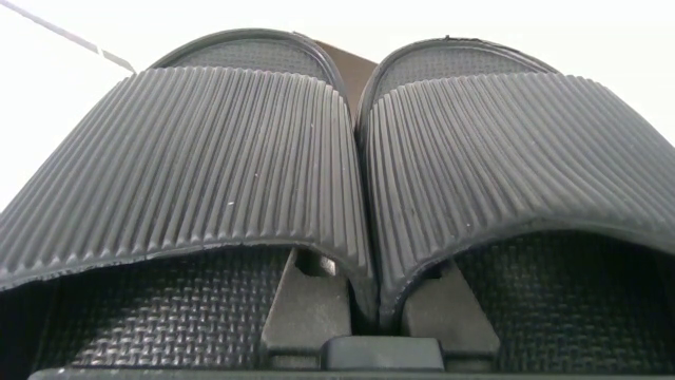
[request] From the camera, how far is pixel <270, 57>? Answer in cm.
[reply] Somewhere near 12.4 cm.
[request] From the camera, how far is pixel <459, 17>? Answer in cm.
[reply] Somewhere near 52.3 cm.
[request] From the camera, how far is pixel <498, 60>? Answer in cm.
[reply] Somewhere near 12.5 cm.
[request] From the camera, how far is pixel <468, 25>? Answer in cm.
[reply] Somewhere near 51.7 cm.
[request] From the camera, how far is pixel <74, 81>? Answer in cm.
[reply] Somewhere near 141.9 cm.
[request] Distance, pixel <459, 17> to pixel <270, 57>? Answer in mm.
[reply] Around 498 mm.
